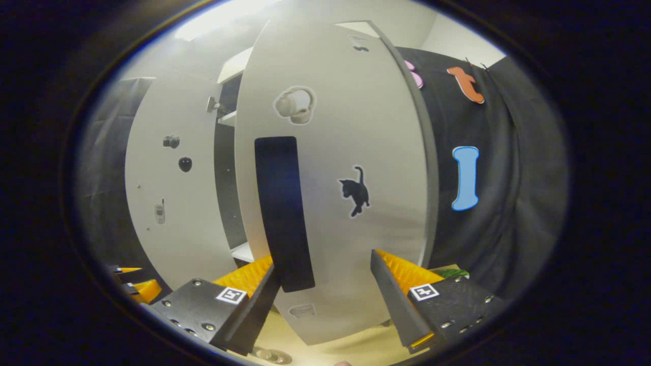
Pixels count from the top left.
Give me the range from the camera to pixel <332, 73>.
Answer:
0.135 m
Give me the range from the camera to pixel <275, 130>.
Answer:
0.135 m
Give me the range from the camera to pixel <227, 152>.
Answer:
0.412 m
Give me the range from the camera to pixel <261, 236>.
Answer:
0.137 m
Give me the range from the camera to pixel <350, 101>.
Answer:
0.140 m
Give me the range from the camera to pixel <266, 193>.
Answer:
0.112 m
